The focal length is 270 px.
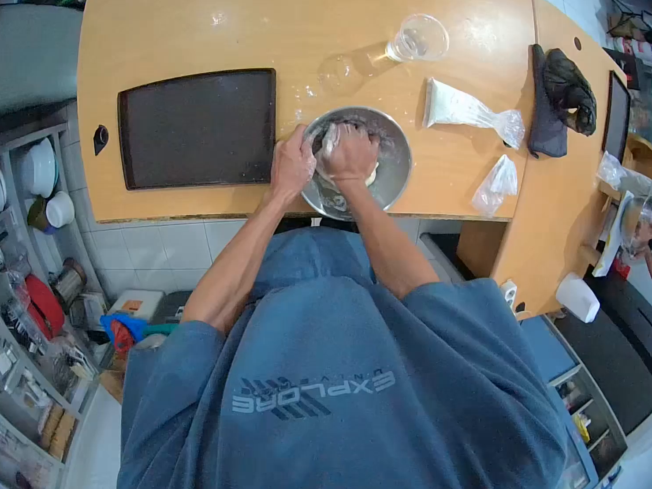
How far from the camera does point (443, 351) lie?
23.0 centimetres

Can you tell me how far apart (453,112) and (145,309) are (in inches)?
67.94

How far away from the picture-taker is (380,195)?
0.564 meters

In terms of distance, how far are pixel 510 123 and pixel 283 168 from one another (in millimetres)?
516

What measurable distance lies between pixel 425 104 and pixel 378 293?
417mm

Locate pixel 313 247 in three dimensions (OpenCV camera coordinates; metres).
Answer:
(-0.024, 0.006, 0.511)

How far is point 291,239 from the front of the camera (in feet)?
1.754

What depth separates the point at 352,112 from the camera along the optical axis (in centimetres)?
46.6

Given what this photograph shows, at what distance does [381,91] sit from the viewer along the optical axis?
483 millimetres

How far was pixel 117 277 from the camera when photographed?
134.8cm

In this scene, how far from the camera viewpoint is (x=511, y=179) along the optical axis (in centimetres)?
56.2

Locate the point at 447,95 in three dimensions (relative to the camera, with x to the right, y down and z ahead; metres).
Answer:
(0.247, -0.301, 0.449)

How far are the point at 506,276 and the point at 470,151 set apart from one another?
0.473 meters

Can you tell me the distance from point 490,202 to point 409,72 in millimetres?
378

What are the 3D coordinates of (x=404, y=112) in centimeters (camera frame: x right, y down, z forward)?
(16.7, -27.9, 50.7)

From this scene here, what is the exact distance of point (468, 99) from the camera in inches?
17.92

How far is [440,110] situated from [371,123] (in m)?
0.150

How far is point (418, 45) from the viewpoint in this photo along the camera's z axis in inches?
15.79
